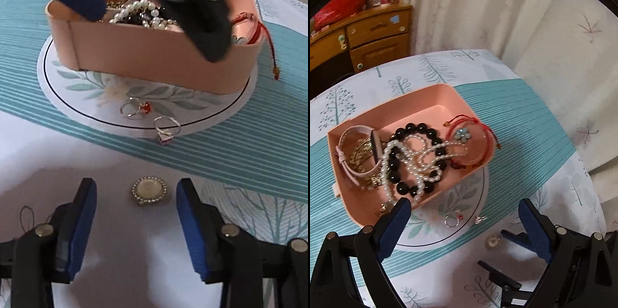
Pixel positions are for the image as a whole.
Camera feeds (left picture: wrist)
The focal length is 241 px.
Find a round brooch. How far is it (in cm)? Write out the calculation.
Pixel: (151, 190)
Opposite edges: (133, 196), (166, 184)
Apparent size = √((166 − 133)² + (196 − 184)²) = 35 px
Physical size ≈ 2.0 cm
Distance from the camera = focal length × physical size / apparent size = 241 × 2.0 / 35 = 13.8 cm
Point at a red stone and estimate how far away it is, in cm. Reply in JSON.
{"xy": [147, 108], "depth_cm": 16.5}
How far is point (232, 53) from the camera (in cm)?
14.6
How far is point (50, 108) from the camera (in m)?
0.172
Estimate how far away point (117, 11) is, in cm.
21.3
